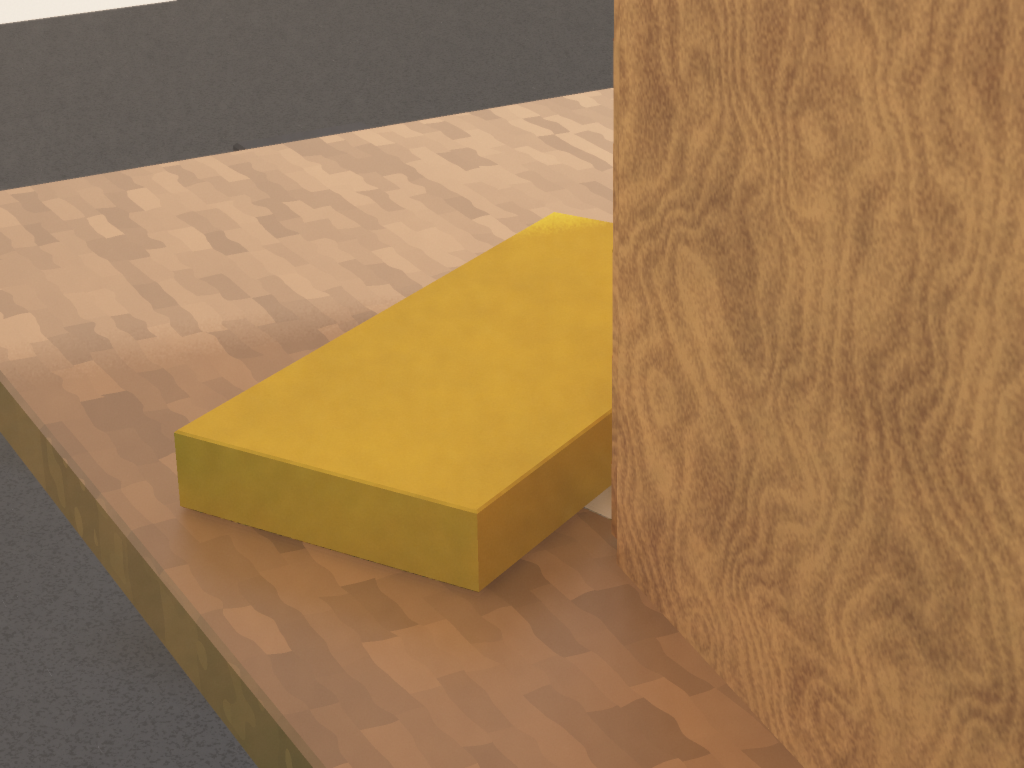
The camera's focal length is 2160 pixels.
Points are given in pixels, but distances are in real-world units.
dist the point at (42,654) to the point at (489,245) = 162.8 cm
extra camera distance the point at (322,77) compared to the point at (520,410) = 390.6 cm
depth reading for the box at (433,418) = 71.9 cm
